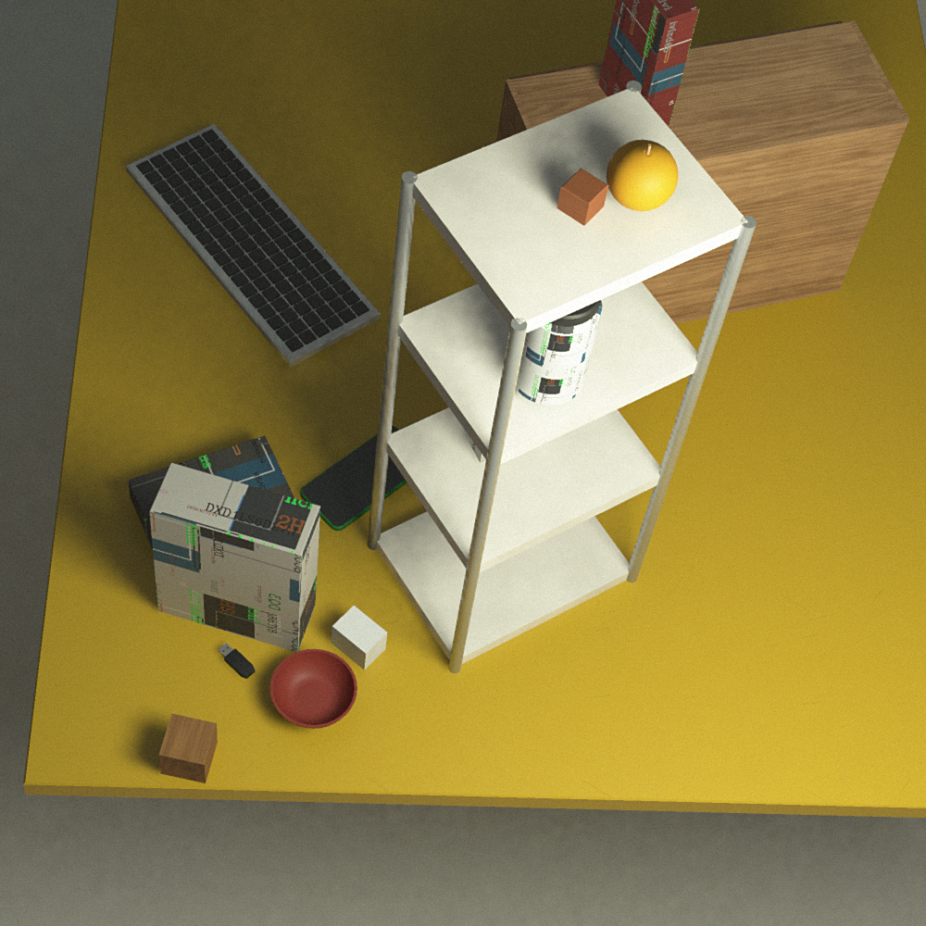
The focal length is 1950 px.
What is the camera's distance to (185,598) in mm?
2057

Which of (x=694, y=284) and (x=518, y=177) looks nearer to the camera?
(x=518, y=177)

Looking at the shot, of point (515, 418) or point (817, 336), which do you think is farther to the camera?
point (817, 336)

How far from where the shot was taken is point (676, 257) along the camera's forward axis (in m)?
1.636

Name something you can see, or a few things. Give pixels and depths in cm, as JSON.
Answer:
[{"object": "USB stick", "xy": [236, 661], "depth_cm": 206.8}, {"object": "cube", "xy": [188, 748], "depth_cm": 196.7}]

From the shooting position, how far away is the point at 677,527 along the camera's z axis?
7.269 ft

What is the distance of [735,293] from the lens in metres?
2.354

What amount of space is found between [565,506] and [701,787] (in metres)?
0.341

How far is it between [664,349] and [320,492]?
521 mm

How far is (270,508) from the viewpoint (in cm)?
193.8

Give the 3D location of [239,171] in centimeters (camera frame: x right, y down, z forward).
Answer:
(-27.7, -36.1, 241.8)

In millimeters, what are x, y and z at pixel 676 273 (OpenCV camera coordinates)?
(249, -221, 2279)

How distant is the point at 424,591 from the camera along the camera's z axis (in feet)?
6.963

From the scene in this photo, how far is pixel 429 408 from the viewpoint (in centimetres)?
227.3

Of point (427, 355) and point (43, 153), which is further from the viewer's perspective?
point (43, 153)

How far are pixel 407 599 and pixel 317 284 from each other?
43.0 cm

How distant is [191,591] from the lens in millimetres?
2040

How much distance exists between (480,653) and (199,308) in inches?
21.88
